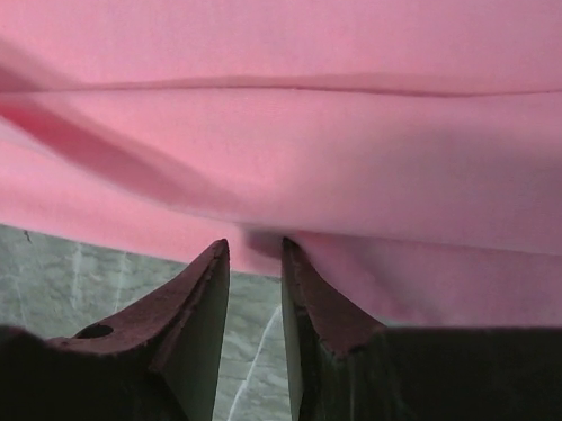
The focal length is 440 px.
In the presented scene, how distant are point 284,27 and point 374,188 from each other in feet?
0.165

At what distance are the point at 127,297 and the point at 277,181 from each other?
0.119m

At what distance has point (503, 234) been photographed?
11.4 cm

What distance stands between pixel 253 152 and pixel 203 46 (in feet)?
0.116

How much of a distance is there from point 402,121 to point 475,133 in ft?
0.057

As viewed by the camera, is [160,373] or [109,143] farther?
[109,143]

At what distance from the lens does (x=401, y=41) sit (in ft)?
0.349

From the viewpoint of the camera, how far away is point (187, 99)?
138mm

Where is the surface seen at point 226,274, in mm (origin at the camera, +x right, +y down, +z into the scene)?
(-18, 21, 148)

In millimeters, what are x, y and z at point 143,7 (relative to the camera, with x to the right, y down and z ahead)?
(-43, -63, 134)

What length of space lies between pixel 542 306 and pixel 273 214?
0.079 m

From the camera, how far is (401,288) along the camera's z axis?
0.137 m

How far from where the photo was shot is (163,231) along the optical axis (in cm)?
17.0

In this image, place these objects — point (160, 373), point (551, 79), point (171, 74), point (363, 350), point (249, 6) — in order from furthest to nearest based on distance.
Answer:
point (171, 74) → point (249, 6) → point (551, 79) → point (160, 373) → point (363, 350)

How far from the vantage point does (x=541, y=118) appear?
0.326 ft

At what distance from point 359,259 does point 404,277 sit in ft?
0.047

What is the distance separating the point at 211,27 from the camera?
12.7 cm

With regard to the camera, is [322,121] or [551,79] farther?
[322,121]

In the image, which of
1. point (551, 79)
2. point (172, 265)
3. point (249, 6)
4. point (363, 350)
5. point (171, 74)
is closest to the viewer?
point (363, 350)

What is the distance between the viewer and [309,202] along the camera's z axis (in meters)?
0.133

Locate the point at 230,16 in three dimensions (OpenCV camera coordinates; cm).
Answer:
(-1.4, -5.5, 12.3)

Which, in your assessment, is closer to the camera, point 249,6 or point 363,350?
point 363,350

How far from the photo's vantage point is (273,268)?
156mm
